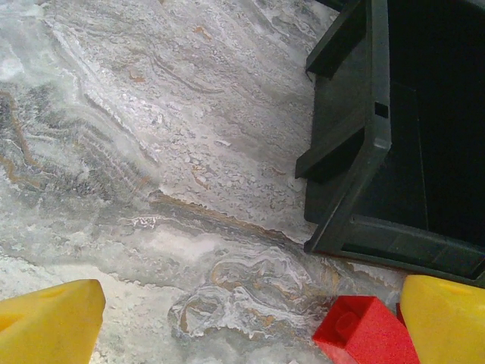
Suppose the photo fades out column by column, beginning on the left. Is the black bin located at 379,144 gone before the middle of the picture?
No

When laying out callouts, which side of the red lego located at 367,330, right or left, is nearer the gripper?
Left

Which half of a non-mirrored copy of this photo contains the part of the black bin located at 379,144, left or right?
Right

